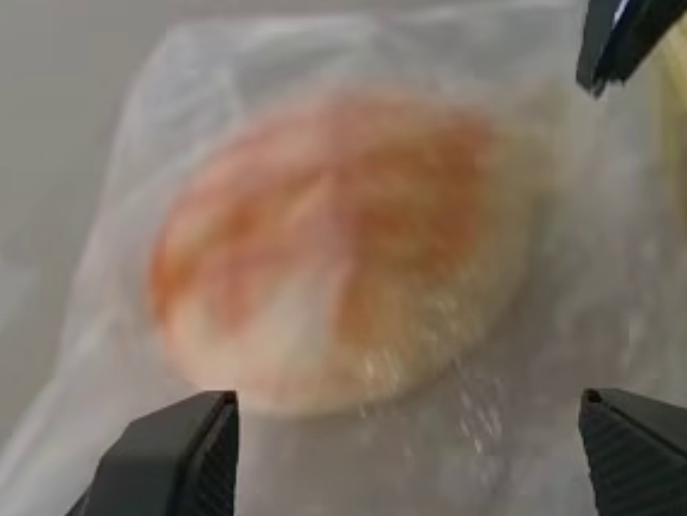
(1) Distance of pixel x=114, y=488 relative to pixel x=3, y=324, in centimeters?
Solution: 24.0 centimeters
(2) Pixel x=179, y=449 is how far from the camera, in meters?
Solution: 0.077 meters
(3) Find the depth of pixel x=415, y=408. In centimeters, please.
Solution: 19.2 centimeters
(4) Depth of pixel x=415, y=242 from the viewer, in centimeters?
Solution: 20.0 centimeters
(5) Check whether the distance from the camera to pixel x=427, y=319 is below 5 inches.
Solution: no
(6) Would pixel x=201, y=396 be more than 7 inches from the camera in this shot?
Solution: no
